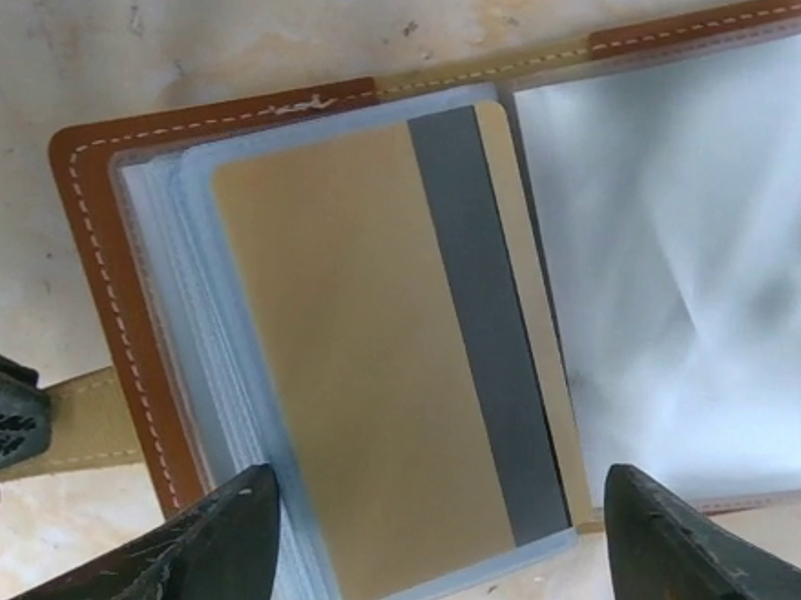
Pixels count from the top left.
Given that the gold credit card at (347, 385) won't move, must the card holder at (106, 276) go left or right to reach it?
=> right
Should the card holder at (106, 276) go down or up in the frame in order to reach the gold credit card at (347, 385)?
=> down
